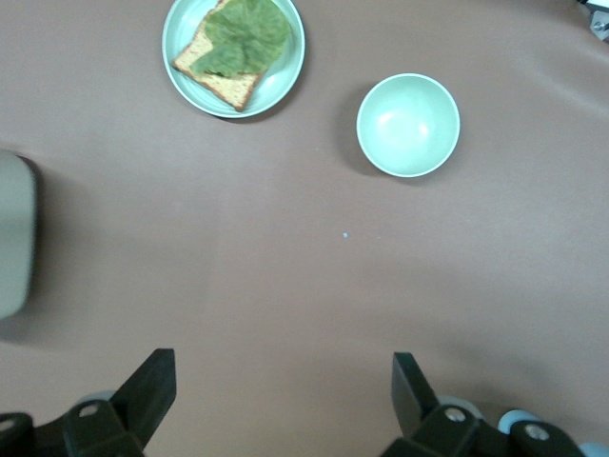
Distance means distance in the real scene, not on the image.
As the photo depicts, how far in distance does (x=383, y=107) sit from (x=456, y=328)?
0.346 metres

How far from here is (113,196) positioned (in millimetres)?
554

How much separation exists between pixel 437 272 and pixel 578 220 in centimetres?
22.1

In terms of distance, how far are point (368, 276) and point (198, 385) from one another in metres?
0.316

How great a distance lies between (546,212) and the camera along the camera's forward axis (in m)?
0.541

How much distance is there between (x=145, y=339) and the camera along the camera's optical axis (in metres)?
0.572

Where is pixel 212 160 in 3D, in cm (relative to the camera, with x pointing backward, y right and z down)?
(-54.6, -14.1, -10.7)

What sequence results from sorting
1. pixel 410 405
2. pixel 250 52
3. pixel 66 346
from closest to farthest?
1. pixel 410 405
2. pixel 250 52
3. pixel 66 346

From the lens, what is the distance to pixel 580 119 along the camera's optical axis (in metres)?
0.529

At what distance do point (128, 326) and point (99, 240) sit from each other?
0.140 meters

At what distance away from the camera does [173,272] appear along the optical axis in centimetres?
56.2

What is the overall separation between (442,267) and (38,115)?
25.42 inches

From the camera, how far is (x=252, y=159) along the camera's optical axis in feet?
1.787

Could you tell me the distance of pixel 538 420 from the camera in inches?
21.51

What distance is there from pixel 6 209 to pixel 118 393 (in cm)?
51.8

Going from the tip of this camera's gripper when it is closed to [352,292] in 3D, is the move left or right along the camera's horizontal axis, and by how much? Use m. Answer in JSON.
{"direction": "right", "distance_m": 0.078}

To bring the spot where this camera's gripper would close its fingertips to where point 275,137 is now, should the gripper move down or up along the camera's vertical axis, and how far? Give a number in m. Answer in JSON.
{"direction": "up", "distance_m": 0.202}

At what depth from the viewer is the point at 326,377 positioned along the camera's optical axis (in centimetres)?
57.0

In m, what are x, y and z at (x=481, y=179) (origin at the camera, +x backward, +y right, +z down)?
(-0.539, 0.256, -0.078)

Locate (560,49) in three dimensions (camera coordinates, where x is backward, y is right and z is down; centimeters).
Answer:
(-52.1, 36.1, -26.2)

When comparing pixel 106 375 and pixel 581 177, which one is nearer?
pixel 581 177

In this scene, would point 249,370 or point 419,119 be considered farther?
point 249,370

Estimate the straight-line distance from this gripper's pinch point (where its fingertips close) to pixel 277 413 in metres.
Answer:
0.470

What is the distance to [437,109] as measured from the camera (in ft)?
1.642

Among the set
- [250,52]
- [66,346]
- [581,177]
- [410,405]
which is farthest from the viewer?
[66,346]

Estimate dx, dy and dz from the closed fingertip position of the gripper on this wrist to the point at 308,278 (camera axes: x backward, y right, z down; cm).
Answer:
(-39.3, 1.2, 0.7)

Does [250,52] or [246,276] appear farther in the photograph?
[246,276]
